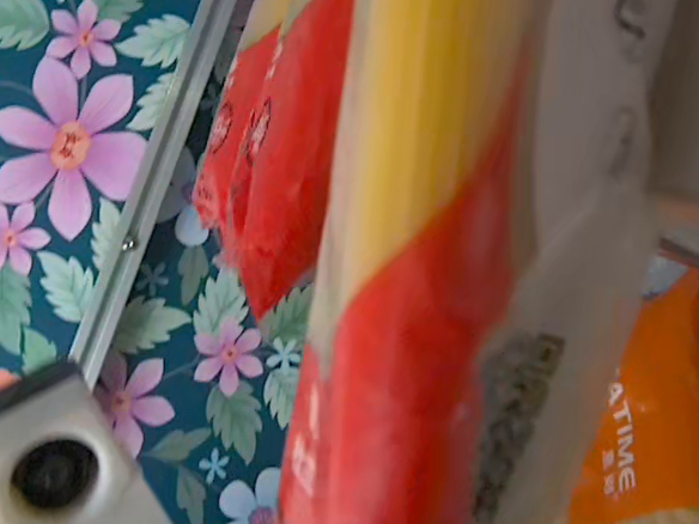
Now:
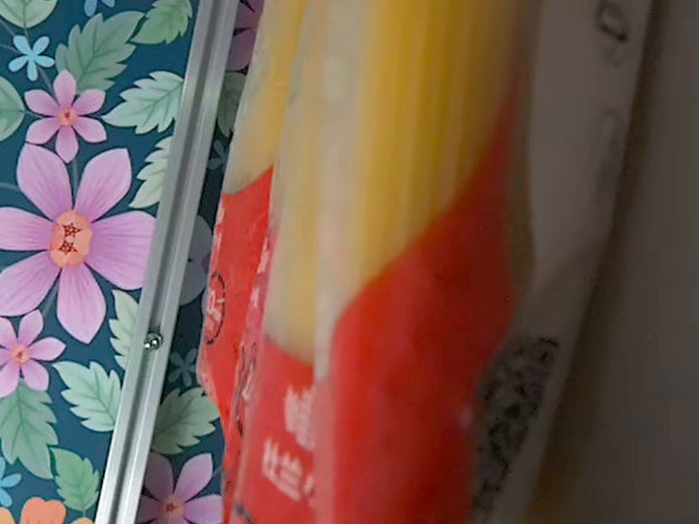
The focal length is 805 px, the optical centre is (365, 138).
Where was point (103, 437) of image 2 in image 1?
[70, 326]
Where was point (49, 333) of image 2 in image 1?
[38, 224]
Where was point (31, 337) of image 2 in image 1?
[22, 225]
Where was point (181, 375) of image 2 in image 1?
[148, 284]
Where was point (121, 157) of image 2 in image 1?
[125, 82]
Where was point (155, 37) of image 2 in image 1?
out of view
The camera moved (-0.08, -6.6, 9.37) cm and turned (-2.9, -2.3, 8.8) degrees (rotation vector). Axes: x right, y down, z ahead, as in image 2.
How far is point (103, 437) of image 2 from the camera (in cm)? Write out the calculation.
In image 1: (70, 326)
Lens distortion: small, but non-square pixels can throw off triangulation
Depth ≈ 63.6 cm
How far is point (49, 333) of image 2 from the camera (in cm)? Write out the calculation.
In image 1: (38, 224)
Lens distortion: small, but non-square pixels can throw off triangulation
Depth ≈ 62.5 cm
